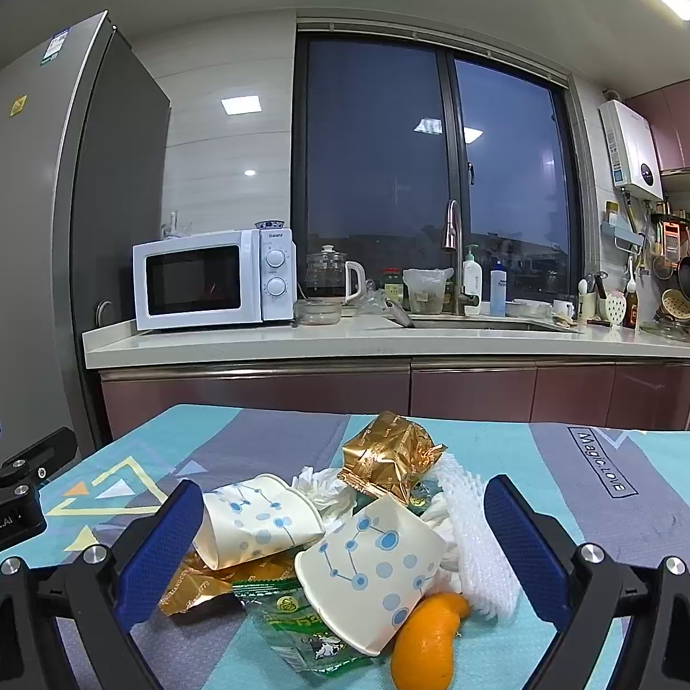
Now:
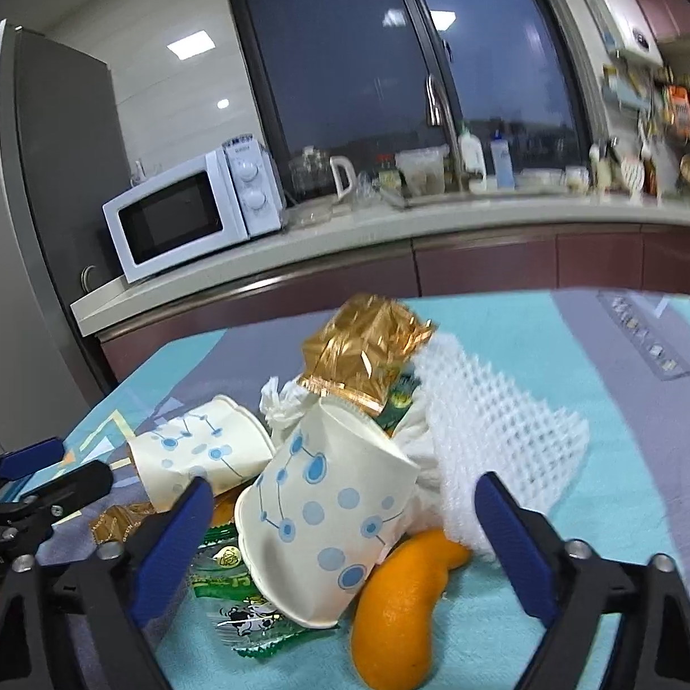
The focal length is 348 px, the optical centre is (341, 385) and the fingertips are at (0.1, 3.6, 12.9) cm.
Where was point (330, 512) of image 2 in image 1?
[396, 570]
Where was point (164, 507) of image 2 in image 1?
[228, 559]
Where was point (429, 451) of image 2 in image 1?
[449, 538]
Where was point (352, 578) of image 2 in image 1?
[399, 618]
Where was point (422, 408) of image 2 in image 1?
[441, 509]
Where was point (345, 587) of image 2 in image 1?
[395, 624]
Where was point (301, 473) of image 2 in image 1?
[373, 543]
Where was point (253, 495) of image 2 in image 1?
[318, 557]
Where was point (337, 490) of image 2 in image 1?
[403, 555]
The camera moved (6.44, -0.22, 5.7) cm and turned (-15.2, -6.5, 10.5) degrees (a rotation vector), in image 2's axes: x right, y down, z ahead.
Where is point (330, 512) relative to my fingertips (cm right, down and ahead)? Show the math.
In image 1: (396, 570)
Lens distortion: too large to triangulate
Depth by eye ≈ 11.7 cm
Right of the camera ≈ -0.4 cm
Down from the camera ≈ 4.5 cm
From the fingertips = (right, down, depth) − fingertips = (-0.4, 4.5, 11.7) − (0.1, 3.6, 12.9) = (-0.5, 0.9, -1.2) cm
Between the fingers? yes
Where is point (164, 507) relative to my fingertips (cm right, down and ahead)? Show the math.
In image 1: (228, 559)
Lens distortion: too large to triangulate
Depth by eye ≈ 16.4 cm
Right of the camera ≈ -9.7 cm
Down from the camera ≈ 6.7 cm
From the fingertips = (right, down, depth) − fingertips = (-9.7, 6.7, 16.4) − (0.1, 3.6, 12.9) = (-9.8, 3.1, 3.5) cm
Between the fingers? no
